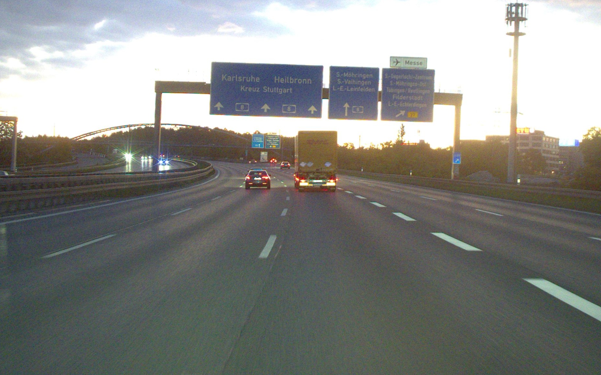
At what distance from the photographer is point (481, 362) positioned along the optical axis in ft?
29.4

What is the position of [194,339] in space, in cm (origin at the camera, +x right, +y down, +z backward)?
(-96, 137, -1020)

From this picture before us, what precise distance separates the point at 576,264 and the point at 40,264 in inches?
343

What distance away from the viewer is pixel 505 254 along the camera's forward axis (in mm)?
20476

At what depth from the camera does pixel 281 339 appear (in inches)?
396

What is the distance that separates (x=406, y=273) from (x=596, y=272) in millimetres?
2961

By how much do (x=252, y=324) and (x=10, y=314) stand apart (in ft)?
8.67

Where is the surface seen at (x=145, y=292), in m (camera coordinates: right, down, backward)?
(-1.91, 1.29, -13.84)

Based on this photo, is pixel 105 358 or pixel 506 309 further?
pixel 506 309

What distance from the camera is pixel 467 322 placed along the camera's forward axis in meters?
11.3

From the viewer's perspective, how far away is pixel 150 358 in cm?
913

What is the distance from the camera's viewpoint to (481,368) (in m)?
8.64

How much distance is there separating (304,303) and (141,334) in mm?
2779

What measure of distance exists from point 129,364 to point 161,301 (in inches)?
165

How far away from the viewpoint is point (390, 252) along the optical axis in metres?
20.3

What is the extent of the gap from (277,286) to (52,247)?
318 inches

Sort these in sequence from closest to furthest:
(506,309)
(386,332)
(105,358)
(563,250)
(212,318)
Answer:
(105,358)
(386,332)
(212,318)
(506,309)
(563,250)

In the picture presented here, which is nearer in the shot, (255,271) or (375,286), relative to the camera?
(375,286)

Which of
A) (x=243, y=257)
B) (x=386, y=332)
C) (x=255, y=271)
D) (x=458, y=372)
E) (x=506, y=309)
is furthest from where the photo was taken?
(x=243, y=257)

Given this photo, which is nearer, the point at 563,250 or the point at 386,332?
the point at 386,332

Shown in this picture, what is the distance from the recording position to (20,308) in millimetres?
12220

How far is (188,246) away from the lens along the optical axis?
22.1 meters

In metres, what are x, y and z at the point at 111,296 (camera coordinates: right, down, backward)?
(-2.27, 1.31, -13.49)
